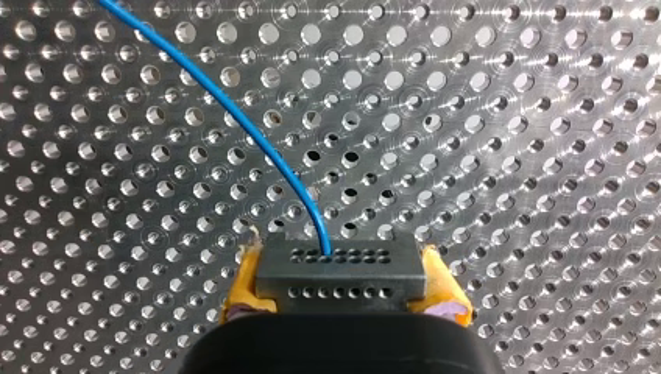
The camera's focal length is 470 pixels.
Measure the perforated counter seen at (516, 156) to the dark connector seen at (340, 290), straight line.
a: 2.0 centimetres
b: 4.0 centimetres
c: 15.5 centimetres
d: 7.9 centimetres
c
Of the two, the dark connector seen at (340, 290) and the perforated counter seen at (516, 156), which is closest to the camera?
a: the perforated counter
b: the dark connector
b
need distance the point at (42, 312) to the point at (141, 92)
a: 16.0 centimetres
b: 33.9 centimetres
a
Is it the point at (83, 220) or the point at (465, 28) that's farther from the camera?
a: the point at (465, 28)
b: the point at (83, 220)
b
Please report the distance between the lens and the point at (75, 331).
a: 29.7 centimetres
b: 16.8 centimetres
a
Tell me how far into the scene the point at (415, 74) sits, measured from the camera.
a: 10.4 centimetres
b: 2.3 centimetres
c: 22.4 centimetres
d: 4.9 centimetres
c
Figure out whether the point at (42, 312) or the point at (345, 116) is nearer the camera.
a: the point at (42, 312)
b: the point at (345, 116)
b
